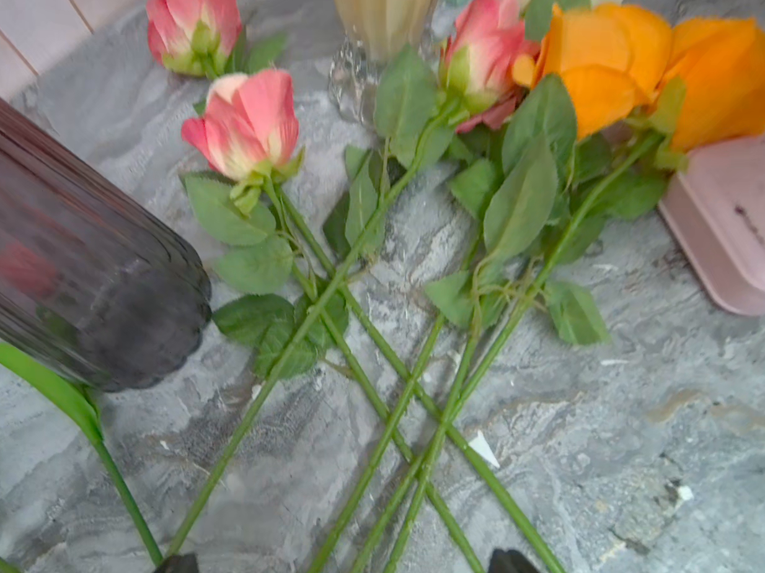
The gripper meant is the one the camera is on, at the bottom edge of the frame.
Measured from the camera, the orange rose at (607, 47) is 20.7 cm away.
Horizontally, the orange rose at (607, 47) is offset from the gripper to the right.
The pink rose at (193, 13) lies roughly 35.1 cm from the fingertips.
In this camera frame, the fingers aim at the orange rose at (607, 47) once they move up.
